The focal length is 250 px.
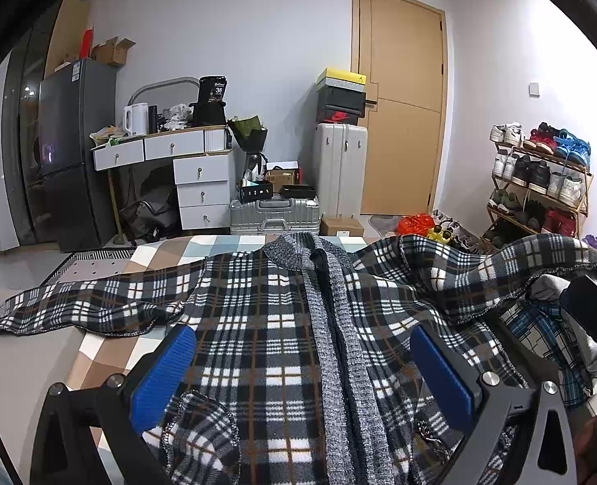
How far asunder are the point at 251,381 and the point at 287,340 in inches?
3.27

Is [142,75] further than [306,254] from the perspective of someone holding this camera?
Yes

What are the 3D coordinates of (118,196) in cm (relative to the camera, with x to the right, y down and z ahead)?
(-133.4, -35.4, 150.3)

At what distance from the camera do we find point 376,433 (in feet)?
0.620

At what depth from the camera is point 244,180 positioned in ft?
3.993

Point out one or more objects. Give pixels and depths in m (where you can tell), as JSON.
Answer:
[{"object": "plaid jacket", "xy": [261, 323], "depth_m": 0.353}, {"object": "grey knit placket", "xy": [335, 344], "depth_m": 0.315}, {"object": "flat sleeve", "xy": [77, 307]}]

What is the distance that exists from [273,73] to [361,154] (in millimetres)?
894

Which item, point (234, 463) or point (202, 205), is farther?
point (202, 205)

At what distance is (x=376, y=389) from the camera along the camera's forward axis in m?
0.243

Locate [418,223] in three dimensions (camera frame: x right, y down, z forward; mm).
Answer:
(874, -143, 1701)

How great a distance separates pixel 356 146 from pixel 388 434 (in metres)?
1.410

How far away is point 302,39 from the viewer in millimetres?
1401

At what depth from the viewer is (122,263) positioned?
125.2 centimetres

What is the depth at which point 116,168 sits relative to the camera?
1417mm

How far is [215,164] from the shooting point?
1.325 metres

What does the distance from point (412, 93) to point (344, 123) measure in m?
0.858

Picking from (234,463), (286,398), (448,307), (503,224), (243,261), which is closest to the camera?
(234,463)

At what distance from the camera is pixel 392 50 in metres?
1.478
